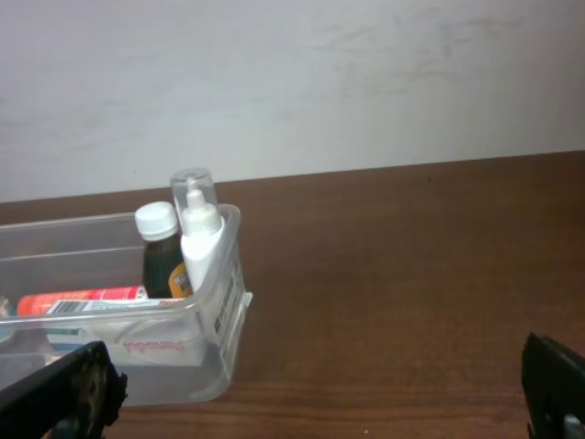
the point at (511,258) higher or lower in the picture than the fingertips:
higher
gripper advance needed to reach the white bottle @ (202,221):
0.200 m
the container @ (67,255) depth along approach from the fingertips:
0.248 m
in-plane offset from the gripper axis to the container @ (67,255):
left: 0.221 m; down: 0.114 m
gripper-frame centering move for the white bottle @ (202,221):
left: 0.076 m; down: 0.056 m
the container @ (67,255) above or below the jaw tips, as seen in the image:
above
